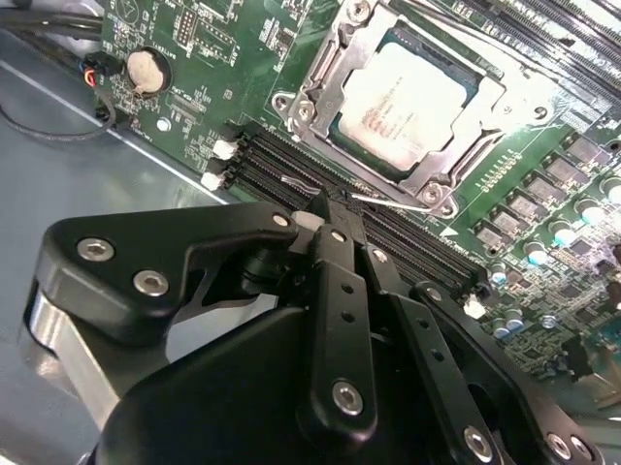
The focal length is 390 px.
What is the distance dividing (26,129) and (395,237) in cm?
18.7

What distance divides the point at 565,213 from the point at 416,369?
5.30 inches

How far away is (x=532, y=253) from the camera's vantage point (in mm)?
176

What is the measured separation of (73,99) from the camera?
21.4 cm

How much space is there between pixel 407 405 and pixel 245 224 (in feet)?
0.186

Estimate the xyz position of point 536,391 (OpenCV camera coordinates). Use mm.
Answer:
(54, 39, 91)

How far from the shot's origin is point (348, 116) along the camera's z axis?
168mm

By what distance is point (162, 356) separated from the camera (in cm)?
6.9

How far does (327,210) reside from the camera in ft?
0.454

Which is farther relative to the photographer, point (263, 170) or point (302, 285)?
point (263, 170)

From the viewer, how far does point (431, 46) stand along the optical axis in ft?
0.482

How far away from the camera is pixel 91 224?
7.4cm

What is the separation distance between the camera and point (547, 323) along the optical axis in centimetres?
20.0

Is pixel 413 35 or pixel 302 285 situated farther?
pixel 413 35

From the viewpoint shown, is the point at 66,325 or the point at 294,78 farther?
the point at 294,78

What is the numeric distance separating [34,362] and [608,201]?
20.4 centimetres

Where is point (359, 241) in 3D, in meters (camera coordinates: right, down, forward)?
(0.017, 0.004, 0.128)

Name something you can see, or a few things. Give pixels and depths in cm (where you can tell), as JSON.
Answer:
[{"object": "thin wire locking lever", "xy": [381, 202]}, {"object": "cpu cover", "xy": [320, 87], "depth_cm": 16.6}, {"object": "coin battery", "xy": [148, 71], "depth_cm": 18.6}]
